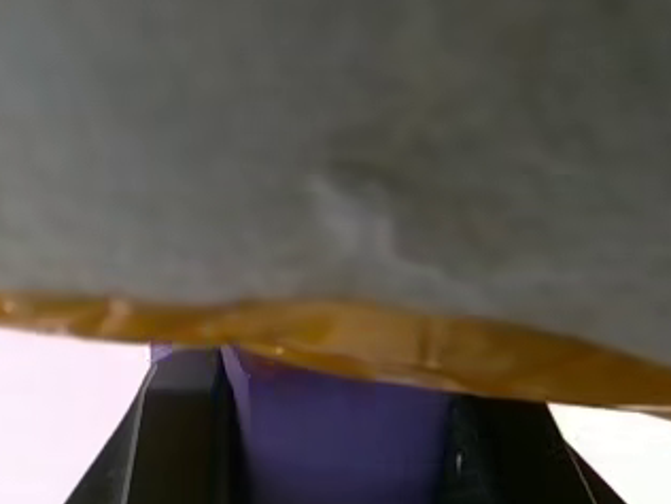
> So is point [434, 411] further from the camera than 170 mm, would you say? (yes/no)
No
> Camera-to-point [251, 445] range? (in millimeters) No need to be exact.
Roughly 72 mm
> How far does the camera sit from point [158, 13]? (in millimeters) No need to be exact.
Roughly 45 mm
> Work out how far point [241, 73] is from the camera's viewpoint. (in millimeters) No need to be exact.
Roughly 47 mm
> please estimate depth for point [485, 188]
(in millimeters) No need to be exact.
Roughly 52 mm
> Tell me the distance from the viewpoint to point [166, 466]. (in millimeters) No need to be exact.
Roughly 65 mm
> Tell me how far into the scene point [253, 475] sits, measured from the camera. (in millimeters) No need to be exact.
Roughly 73 mm
